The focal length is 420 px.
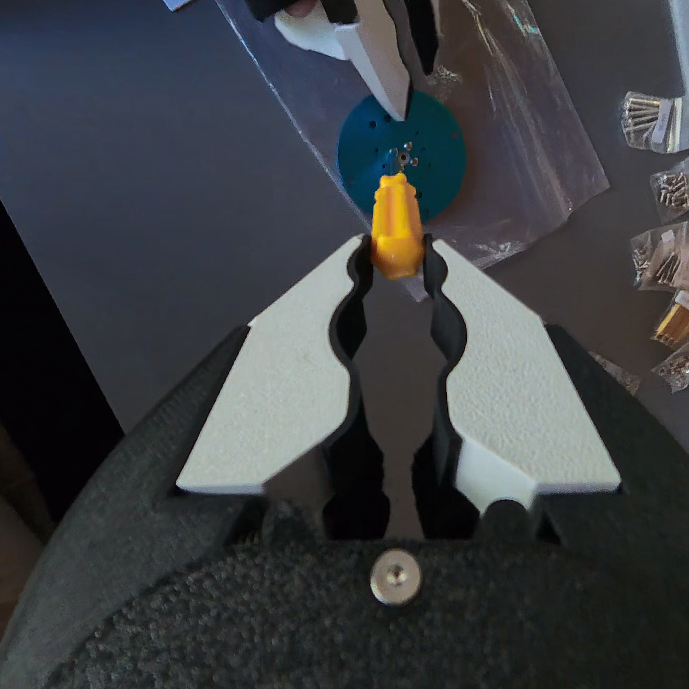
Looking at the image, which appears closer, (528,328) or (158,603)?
(158,603)

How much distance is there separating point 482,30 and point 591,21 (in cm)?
8.5

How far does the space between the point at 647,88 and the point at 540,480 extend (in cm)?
34.2

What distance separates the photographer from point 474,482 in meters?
0.072

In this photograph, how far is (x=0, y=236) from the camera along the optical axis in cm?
35.3

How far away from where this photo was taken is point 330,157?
0.240 m

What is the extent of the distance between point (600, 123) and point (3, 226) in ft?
1.477

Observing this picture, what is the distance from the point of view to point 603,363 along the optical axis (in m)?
0.305

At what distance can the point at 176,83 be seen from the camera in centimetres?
22.0

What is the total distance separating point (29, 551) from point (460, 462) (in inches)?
17.46

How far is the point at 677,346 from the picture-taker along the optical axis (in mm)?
310

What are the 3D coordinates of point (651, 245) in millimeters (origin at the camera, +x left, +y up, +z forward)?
(-237, 76, 284)

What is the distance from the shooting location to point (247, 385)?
8.5 centimetres

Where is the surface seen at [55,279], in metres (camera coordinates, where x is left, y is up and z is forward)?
(0.145, 0.037, 0.239)

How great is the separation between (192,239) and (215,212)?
2.0cm

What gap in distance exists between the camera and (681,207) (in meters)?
0.280

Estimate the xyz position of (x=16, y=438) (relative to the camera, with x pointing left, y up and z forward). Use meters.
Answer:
(0.259, -0.069, 0.401)

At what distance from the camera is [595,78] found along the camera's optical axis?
24.9 cm

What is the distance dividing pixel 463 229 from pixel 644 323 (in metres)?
0.174
